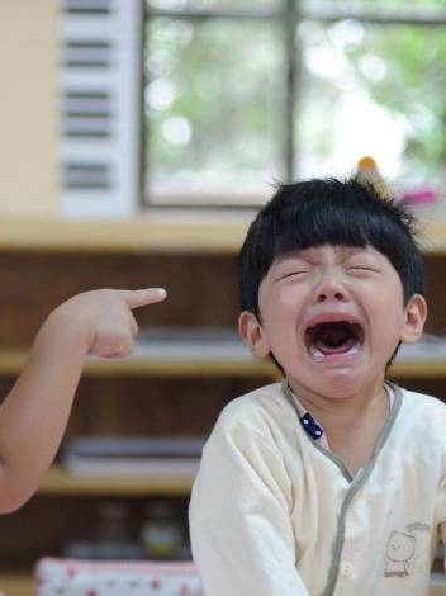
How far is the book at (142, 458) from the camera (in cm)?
619.1
